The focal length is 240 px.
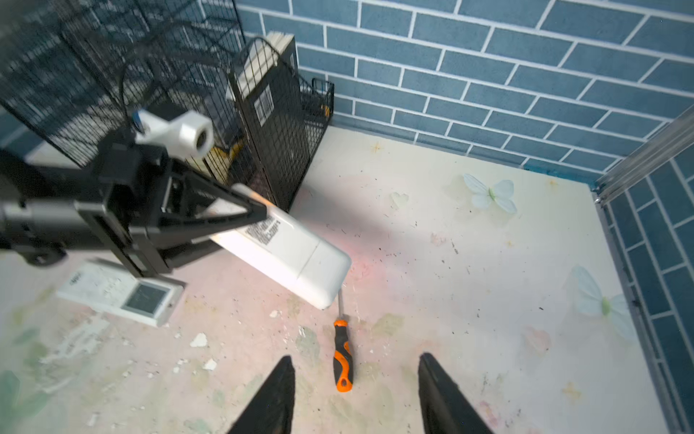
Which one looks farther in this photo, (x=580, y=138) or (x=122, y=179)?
(x=580, y=138)

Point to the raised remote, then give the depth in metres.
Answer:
[293, 259], 0.202 metres

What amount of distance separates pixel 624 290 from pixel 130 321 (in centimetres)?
77.4

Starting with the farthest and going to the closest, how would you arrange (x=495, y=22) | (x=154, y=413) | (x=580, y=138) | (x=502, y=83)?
(x=580, y=138) → (x=502, y=83) → (x=495, y=22) → (x=154, y=413)

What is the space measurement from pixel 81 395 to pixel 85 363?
0.036 metres

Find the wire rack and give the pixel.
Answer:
(94,68)

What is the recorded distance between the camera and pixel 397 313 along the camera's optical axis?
14.50 inches

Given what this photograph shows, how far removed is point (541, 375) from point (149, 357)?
0.533m

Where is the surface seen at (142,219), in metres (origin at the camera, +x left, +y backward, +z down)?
(0.132, -0.153, -0.005)

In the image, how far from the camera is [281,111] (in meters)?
0.339

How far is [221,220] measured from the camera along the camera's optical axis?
0.182m

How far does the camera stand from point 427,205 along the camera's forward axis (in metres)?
0.470

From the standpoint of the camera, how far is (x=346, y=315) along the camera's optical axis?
0.362 metres

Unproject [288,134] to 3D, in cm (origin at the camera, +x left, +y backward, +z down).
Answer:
(9.9, -37.8, -13.4)

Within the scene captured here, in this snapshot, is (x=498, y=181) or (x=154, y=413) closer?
(x=154, y=413)

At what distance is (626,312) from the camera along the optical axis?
392 millimetres

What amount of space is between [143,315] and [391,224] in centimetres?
39.1

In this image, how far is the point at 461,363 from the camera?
34.1 cm

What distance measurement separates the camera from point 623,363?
35.4 cm
